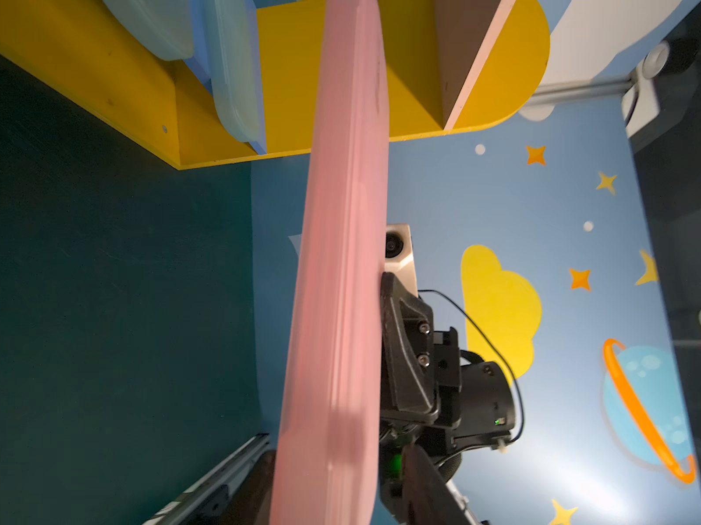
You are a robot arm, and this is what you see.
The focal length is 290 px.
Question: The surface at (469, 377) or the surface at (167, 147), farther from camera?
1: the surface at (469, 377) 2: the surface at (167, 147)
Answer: 2

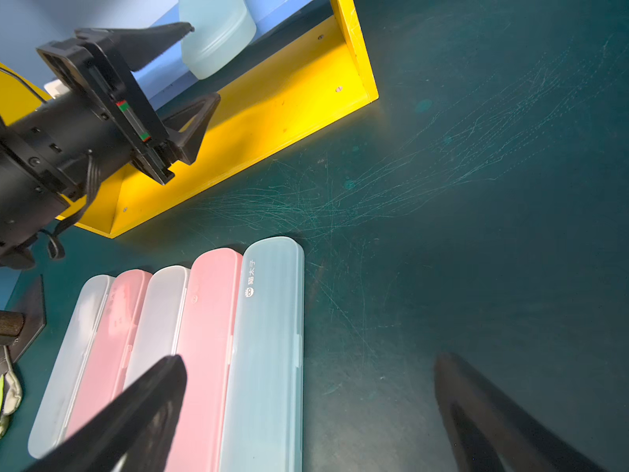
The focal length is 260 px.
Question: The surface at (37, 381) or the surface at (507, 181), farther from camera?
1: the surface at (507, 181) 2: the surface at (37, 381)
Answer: 2

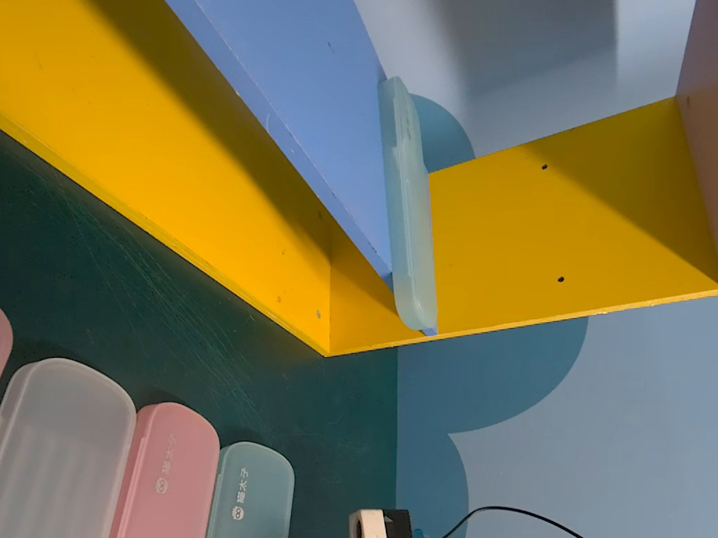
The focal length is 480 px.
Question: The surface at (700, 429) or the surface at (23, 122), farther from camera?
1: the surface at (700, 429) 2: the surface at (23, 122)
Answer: 1

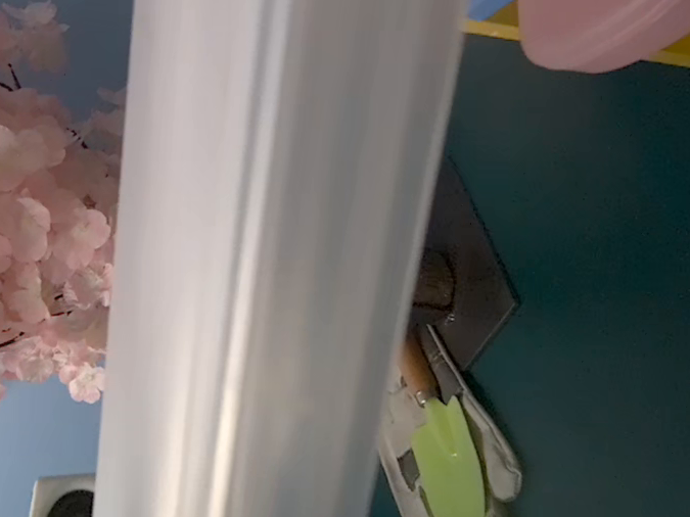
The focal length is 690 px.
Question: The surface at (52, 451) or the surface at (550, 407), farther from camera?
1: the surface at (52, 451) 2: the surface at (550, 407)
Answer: 1

